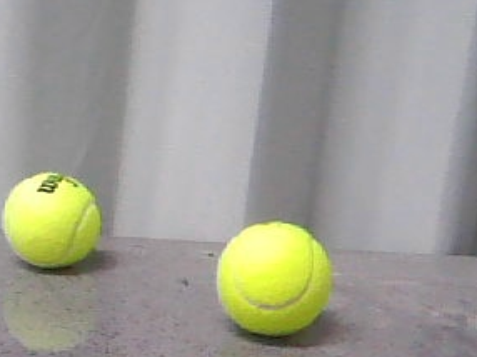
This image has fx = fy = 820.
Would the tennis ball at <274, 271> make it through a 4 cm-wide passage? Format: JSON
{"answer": false}

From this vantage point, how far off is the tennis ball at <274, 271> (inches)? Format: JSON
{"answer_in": 18.2}

